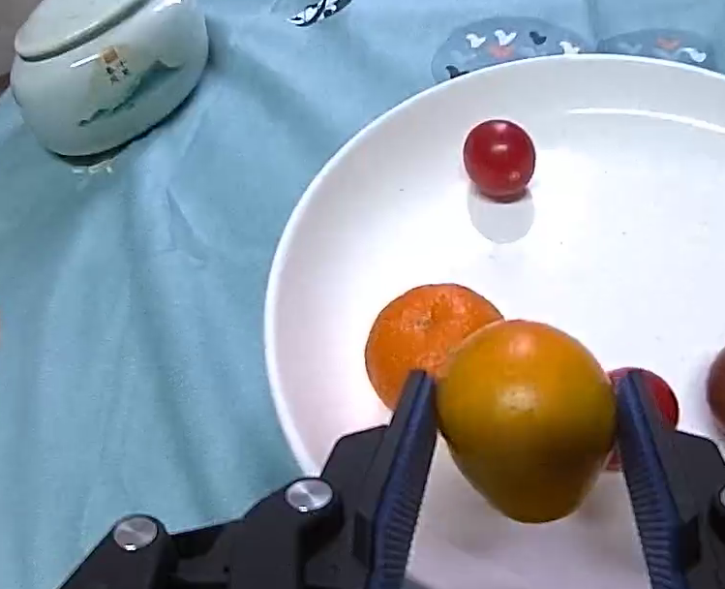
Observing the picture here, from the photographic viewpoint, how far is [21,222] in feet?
1.037

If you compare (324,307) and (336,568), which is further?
(324,307)

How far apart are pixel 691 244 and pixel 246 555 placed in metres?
0.212

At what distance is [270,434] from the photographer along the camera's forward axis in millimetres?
211

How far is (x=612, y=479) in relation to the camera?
0.169 metres

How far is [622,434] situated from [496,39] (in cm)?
29.3

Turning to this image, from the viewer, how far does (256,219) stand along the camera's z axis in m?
0.276

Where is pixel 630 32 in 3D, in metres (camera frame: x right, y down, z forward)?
(0.158, -0.161, 0.311)

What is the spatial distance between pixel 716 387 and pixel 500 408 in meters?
0.093

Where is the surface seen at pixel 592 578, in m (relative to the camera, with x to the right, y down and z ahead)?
(0.061, 0.084, 0.149)

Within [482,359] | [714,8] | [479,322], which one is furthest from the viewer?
[714,8]

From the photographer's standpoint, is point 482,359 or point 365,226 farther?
point 365,226

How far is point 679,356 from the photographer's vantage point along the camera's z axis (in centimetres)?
18.8

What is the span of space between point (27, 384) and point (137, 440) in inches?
2.91

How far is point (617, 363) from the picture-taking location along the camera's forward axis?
19.3 cm

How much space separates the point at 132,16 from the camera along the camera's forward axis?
0.298 meters

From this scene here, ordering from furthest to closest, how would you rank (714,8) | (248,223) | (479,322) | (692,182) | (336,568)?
(714,8) → (248,223) → (692,182) → (479,322) → (336,568)

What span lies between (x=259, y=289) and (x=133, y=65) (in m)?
0.158

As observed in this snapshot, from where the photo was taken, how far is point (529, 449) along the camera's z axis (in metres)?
0.102

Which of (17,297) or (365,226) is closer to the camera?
(365,226)

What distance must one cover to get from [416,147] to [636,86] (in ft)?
0.360

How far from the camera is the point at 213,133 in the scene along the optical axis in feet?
1.062

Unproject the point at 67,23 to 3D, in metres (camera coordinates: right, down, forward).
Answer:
(-0.182, -0.145, 0.291)
